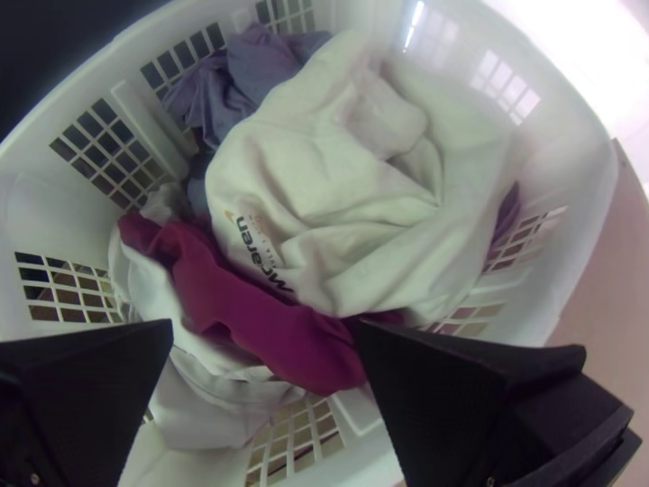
Depth-wise, the point at 17,283 or the point at 102,434: which comes first?
[1] the point at 17,283
[2] the point at 102,434

2

Depth-wise, the point at 516,307 or the point at 474,34: which comes first?
[1] the point at 474,34
[2] the point at 516,307

2

Depth-wise, the point at 405,436 or the point at 117,38: which comes first?
[1] the point at 117,38
[2] the point at 405,436

2

Roughly how far is the point at 17,283 from the point at 117,38 in the actual scene?
[1] 25 cm
[2] 13 cm

1

Can you tell how far the point at 404,227 is from the camera?
[1] 24 cm
[2] 12 cm

1

Any idea how far the point at 405,436 is from the point at 404,227?
[1] 9 cm
[2] 2 cm
[3] 18 cm
[4] 5 cm

3

